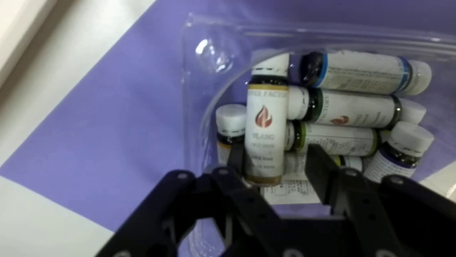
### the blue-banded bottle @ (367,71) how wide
roughly 0.024 m

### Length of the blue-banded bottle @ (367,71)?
0.085 m end to end.

